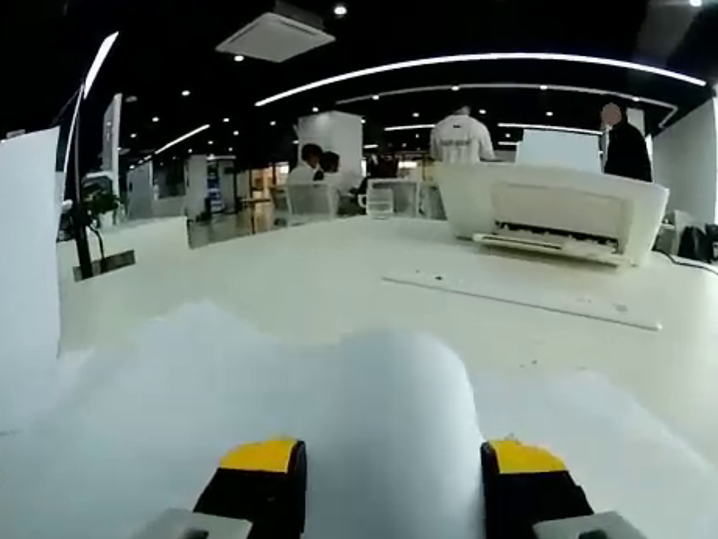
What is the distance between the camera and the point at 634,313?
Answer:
233mm
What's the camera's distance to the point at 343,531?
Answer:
79mm
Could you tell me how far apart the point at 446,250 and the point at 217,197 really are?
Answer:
5289mm
